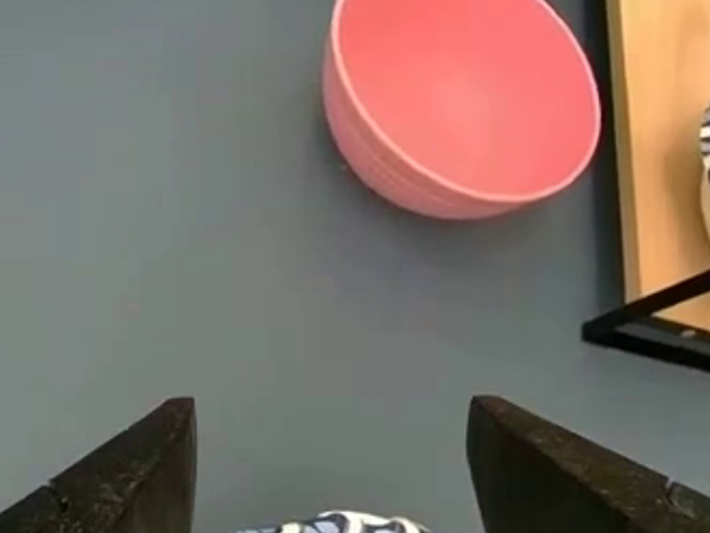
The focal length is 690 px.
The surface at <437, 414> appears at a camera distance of 36.8 cm.
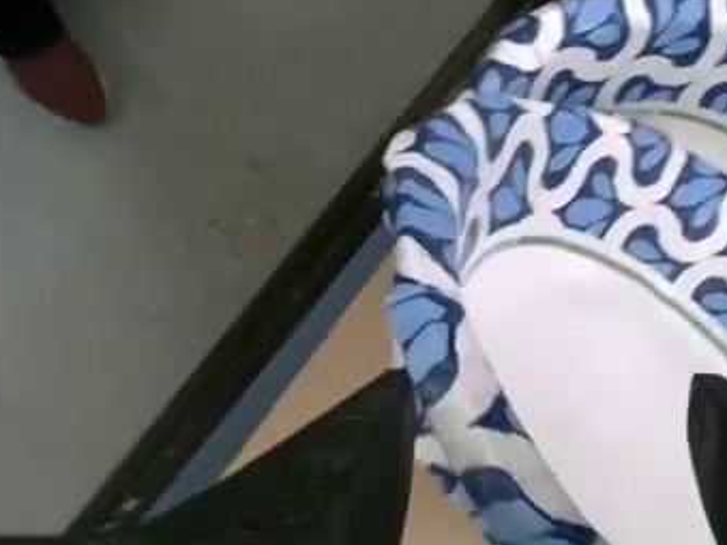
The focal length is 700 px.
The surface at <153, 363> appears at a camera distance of 104.0 cm.
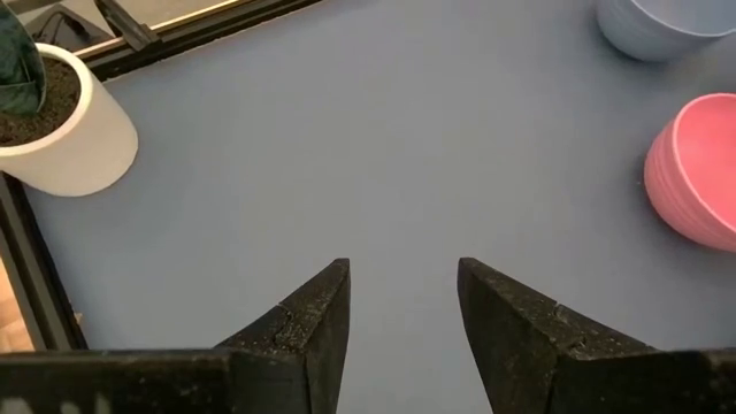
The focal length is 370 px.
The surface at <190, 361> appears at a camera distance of 3.5 cm.
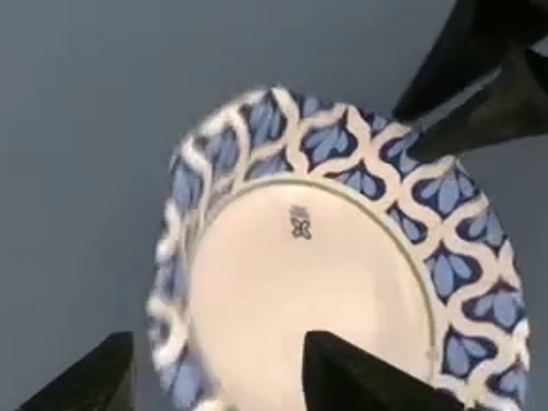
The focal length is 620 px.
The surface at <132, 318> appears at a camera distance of 29.0 cm.
